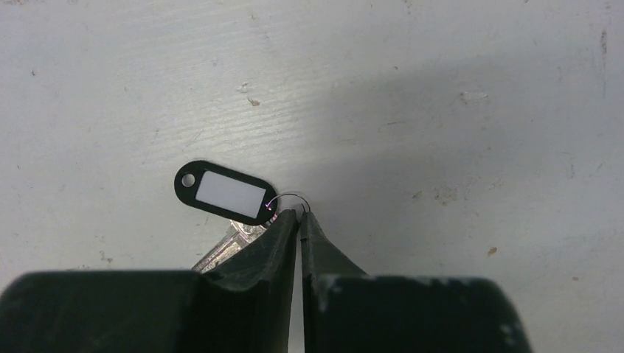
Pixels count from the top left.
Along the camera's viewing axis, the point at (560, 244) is 6 in out.
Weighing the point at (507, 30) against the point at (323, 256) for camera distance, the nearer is the point at (323, 256).
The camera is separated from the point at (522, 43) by 5 in.
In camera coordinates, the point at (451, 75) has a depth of 5 in.
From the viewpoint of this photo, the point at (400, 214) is 6 in away.
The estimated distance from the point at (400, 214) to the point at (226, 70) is 4 in.
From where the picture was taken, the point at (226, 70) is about 6 in away.
